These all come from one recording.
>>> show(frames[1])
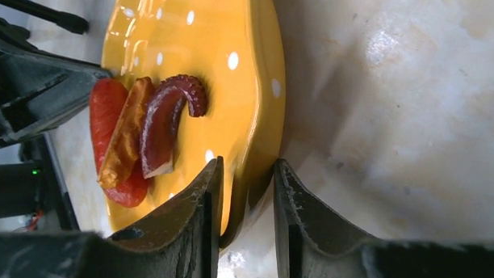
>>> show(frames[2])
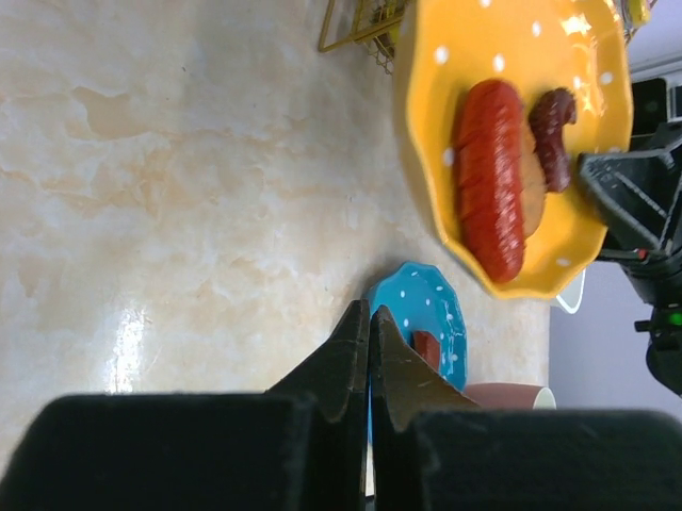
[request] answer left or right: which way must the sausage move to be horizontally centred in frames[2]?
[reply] left
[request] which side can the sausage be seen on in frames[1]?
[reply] left
